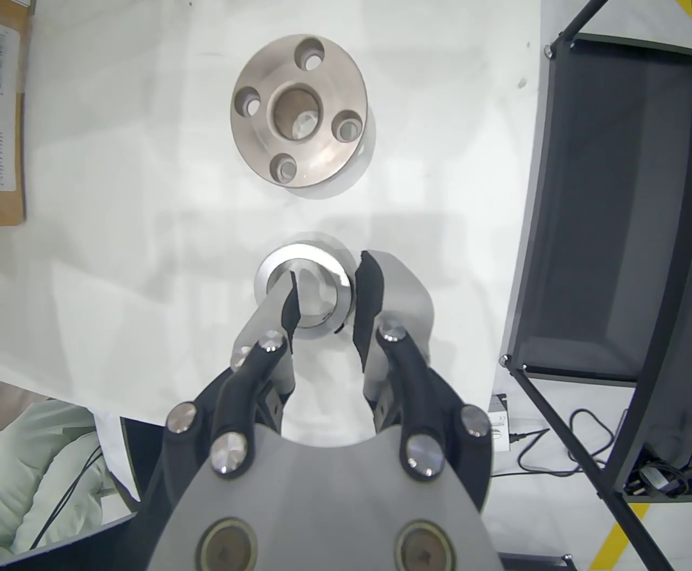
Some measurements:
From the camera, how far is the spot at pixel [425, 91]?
11 centimetres
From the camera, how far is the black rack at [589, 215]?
55 centimetres
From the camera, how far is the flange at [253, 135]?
10 centimetres
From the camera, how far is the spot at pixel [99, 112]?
14 centimetres
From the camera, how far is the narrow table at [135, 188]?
14 centimetres
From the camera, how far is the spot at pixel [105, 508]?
56 centimetres
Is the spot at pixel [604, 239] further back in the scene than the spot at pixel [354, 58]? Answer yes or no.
Yes
